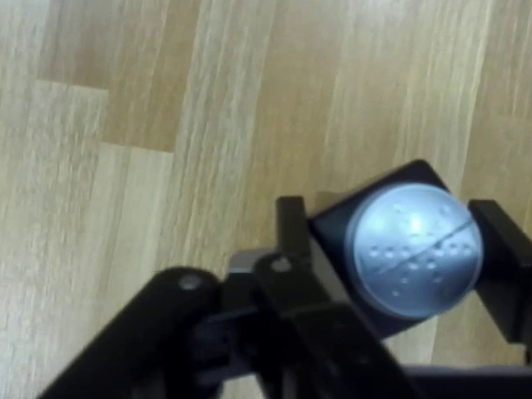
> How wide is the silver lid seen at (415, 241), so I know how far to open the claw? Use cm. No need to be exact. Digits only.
3
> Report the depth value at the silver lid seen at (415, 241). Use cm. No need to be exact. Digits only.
14
